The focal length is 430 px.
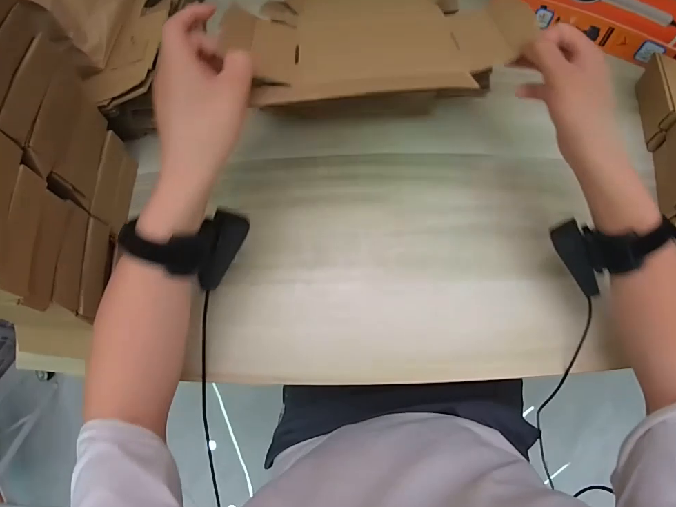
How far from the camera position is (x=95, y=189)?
0.390m

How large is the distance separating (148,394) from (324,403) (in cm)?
26.3

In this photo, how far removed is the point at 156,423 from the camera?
1.067 feet

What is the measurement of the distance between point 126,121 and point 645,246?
0.538 metres

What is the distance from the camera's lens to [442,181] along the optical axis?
0.434 m

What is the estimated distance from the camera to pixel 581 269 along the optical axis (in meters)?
0.332

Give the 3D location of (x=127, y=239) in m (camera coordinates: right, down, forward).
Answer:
(-0.162, -0.014, 0.299)

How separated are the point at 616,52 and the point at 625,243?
0.358m

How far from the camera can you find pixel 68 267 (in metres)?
0.341

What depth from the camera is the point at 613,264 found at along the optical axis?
300 millimetres

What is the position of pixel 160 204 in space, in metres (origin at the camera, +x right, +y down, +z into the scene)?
(-0.127, -0.037, 0.287)

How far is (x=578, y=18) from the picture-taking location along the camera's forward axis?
432 millimetres

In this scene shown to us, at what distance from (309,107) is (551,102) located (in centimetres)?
25.8

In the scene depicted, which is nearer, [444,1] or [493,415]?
[444,1]

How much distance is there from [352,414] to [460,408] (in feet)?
0.441

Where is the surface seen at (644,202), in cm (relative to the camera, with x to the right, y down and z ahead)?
(23.2, -4.5, 26.1)

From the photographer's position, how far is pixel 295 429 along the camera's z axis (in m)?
0.525

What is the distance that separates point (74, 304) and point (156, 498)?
203 millimetres

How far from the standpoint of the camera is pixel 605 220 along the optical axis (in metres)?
0.287
